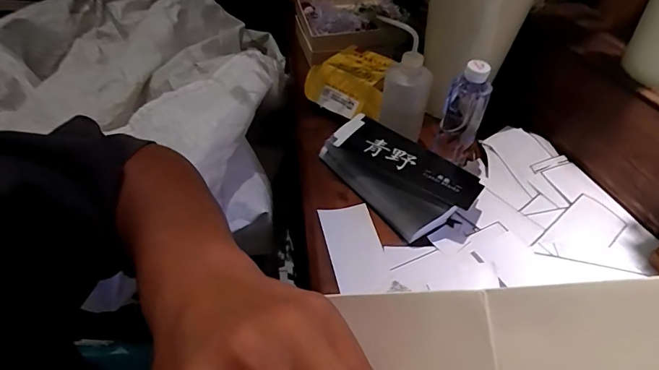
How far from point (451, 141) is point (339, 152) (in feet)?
0.570

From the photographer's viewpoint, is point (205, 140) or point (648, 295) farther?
point (205, 140)

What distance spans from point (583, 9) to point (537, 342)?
77.7 centimetres

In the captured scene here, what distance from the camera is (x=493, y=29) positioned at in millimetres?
645

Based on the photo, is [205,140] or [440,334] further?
[205,140]

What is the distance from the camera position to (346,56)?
30.22 inches

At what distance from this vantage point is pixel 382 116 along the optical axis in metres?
0.672

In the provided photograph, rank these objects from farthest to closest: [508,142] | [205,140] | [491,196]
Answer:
[508,142]
[491,196]
[205,140]

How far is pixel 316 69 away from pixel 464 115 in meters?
0.291

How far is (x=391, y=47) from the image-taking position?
0.840m

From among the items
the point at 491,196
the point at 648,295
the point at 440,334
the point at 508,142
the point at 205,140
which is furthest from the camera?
the point at 508,142

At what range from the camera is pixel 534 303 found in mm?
179

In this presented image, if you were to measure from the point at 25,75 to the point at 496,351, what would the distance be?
84.2cm

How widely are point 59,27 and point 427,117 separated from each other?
70.8 centimetres

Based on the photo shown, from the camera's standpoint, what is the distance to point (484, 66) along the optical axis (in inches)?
22.33

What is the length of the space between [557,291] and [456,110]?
1.554 feet

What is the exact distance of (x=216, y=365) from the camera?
15.4 cm

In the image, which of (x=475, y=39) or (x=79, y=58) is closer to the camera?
(x=475, y=39)

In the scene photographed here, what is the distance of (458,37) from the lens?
67.7cm

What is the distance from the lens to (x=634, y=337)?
16.8 centimetres

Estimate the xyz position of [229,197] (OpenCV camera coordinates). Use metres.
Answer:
(-0.141, 0.018, 0.591)

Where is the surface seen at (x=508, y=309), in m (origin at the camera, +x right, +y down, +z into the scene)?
(0.078, 0.055, 0.184)

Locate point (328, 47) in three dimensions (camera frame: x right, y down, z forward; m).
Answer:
(-0.002, -0.270, 0.825)
